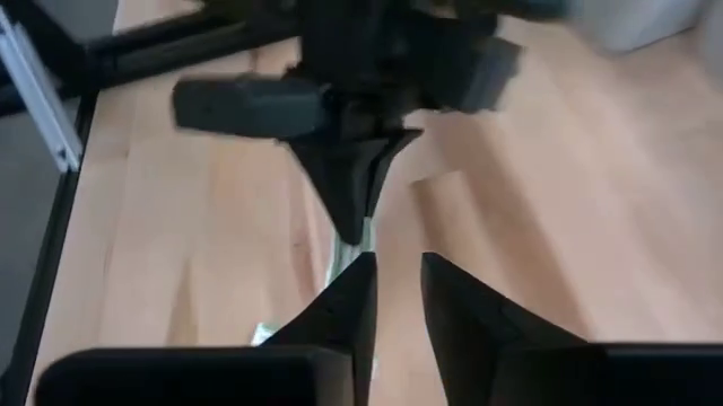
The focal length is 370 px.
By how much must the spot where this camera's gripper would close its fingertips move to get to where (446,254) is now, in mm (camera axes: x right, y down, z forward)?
(48, 20, 165)

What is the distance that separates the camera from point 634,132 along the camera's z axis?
0.297m

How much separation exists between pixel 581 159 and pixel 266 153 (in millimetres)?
272

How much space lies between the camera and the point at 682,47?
32.6cm

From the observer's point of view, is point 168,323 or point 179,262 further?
point 179,262

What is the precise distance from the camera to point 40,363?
0.281 meters

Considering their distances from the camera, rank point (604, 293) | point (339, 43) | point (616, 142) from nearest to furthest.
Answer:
1. point (339, 43)
2. point (604, 293)
3. point (616, 142)

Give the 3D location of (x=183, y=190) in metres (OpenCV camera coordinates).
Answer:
(-0.171, -0.012, 0.338)

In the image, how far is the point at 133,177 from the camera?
1.164 feet

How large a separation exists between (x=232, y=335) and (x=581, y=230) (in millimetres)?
268

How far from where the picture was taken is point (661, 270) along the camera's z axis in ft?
0.807

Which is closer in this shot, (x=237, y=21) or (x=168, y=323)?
(x=168, y=323)

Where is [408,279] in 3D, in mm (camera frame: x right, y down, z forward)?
(30, 56, 270)

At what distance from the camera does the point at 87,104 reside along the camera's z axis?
0.416m

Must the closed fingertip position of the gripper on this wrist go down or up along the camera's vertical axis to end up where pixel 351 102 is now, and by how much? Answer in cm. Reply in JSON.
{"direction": "up", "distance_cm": 6.7}

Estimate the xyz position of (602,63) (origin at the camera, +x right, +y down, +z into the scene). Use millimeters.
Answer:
(216, -128, 334)

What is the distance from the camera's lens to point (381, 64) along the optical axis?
0.170m

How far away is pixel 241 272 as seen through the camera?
29.1 centimetres

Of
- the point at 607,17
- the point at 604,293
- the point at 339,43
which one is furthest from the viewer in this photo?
the point at 607,17

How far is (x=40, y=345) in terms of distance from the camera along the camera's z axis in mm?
288

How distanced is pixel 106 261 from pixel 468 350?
348 millimetres

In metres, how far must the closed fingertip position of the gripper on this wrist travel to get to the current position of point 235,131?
0.075

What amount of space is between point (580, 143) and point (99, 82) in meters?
0.505

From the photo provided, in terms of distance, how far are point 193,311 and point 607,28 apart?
424 millimetres

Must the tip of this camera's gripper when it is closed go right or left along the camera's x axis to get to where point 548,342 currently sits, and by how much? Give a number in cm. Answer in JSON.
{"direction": "right", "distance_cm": 1.8}

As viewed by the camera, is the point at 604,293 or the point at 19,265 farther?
the point at 19,265
